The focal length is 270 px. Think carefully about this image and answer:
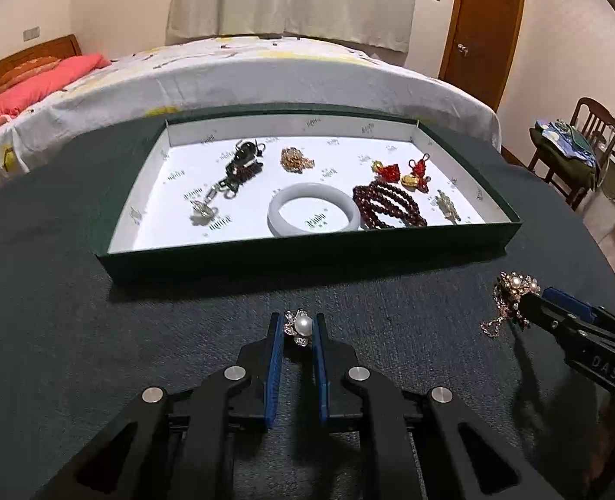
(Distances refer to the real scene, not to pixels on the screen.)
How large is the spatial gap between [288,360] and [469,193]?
0.828ft

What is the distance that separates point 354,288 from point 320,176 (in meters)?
0.124

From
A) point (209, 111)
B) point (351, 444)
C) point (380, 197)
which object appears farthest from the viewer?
point (209, 111)

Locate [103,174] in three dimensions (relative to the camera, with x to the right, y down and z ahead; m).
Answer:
(-0.235, -0.090, 0.233)

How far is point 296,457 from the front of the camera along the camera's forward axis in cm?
9.6

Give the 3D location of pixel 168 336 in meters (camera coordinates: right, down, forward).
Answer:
(-0.077, 0.048, 0.129)

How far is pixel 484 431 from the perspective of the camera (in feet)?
0.148

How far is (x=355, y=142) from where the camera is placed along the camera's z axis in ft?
1.016

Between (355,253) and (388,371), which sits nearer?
(388,371)

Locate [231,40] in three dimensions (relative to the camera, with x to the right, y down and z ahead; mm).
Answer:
(-408, -1170, 1103)

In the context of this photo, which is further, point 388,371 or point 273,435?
point 388,371

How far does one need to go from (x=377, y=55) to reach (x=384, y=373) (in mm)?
2094

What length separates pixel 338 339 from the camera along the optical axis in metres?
0.140

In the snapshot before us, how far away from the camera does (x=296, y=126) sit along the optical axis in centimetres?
29.5

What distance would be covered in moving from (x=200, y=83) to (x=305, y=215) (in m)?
0.426

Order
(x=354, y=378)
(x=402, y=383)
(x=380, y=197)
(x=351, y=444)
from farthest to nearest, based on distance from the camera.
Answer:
(x=380, y=197) > (x=402, y=383) > (x=351, y=444) > (x=354, y=378)

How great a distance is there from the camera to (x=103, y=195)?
0.207 meters

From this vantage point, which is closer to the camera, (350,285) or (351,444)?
(351,444)

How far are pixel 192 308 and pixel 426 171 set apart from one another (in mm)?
280

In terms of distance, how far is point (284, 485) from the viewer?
0.085 m

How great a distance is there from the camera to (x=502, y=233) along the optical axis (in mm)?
187

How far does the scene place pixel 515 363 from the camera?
0.433 feet

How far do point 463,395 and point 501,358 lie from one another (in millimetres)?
45
